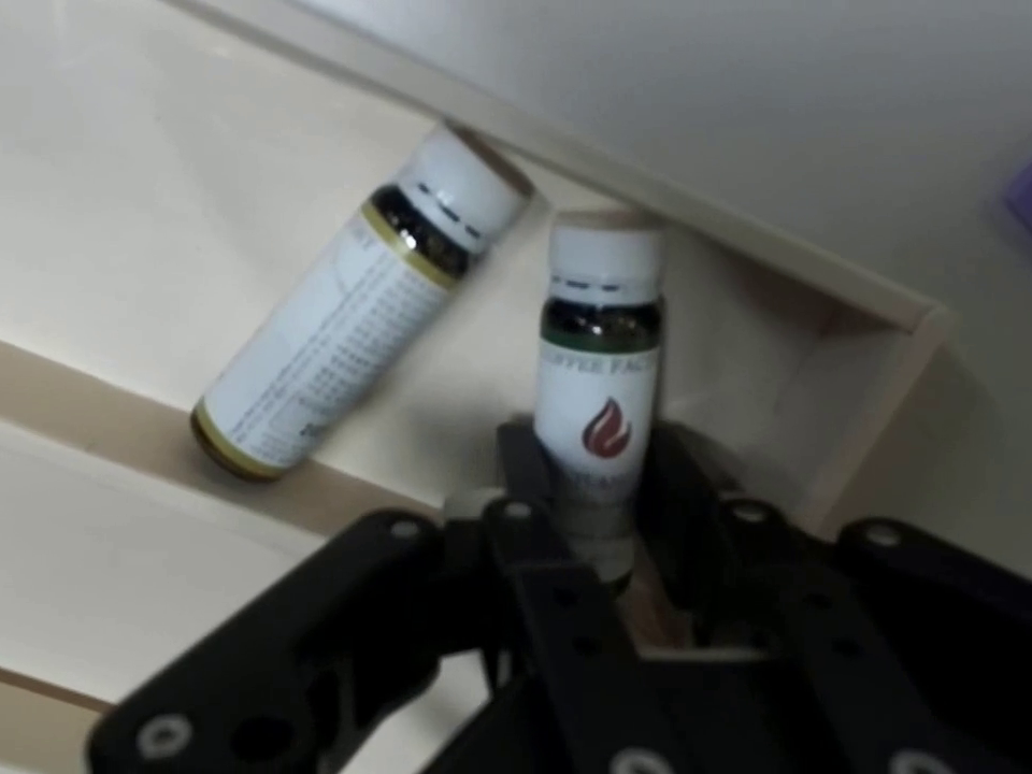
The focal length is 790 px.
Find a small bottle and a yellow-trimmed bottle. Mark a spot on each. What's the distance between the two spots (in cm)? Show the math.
Small bottle: at (600, 366), depth ~ 14.3 cm
Yellow-trimmed bottle: at (333, 345), depth ~ 14.8 cm
Difference in the image plane ~ 4.9 cm
Depth difference = 14.8 - 14.3 = 0.5 cm
Distance = sqrt(difference in the image plane**2 + depth difference**2) = sqrt(4.9**2 + 0.5**2) = 4.9 cm
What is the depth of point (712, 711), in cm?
8.8
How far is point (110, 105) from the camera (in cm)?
15.4
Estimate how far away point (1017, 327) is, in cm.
16.7
